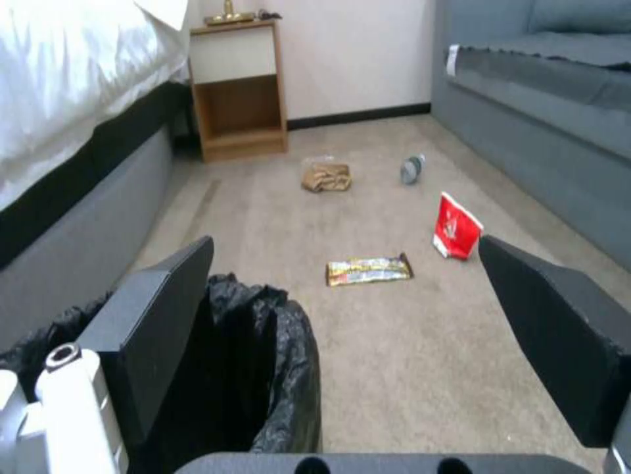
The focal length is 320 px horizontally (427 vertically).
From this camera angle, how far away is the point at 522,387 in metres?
0.528

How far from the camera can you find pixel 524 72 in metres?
0.962

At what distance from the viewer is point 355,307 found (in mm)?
710

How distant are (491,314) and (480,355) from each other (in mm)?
105

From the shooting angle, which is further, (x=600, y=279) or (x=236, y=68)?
(x=236, y=68)

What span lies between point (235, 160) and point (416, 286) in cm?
106.5

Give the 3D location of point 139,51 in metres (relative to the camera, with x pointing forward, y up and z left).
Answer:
(0.983, 0.435, 0.543)

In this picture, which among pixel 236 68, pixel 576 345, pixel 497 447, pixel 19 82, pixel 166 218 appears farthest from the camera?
pixel 236 68

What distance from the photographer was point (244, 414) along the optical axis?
0.324m

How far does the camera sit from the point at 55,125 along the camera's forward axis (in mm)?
621

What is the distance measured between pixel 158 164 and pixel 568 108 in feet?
4.256

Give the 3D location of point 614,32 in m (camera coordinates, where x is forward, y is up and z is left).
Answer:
(1.109, 0.537, -1.029)

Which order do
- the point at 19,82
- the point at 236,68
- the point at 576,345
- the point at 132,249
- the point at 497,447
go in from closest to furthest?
the point at 576,345 < the point at 497,447 < the point at 19,82 < the point at 132,249 < the point at 236,68

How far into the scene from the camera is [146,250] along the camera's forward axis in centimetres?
97.2

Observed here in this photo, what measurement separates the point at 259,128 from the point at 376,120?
0.678 meters

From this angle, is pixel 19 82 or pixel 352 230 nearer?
pixel 19 82

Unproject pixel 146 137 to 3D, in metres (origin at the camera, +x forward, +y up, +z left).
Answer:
(1.127, 0.269, 0.598)

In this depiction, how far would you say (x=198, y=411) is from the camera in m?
0.334

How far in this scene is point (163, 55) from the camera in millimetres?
1148

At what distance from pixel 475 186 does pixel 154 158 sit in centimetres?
114.6

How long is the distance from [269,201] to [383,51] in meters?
1.018

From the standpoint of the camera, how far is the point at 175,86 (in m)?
1.430

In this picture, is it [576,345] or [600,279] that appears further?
[600,279]
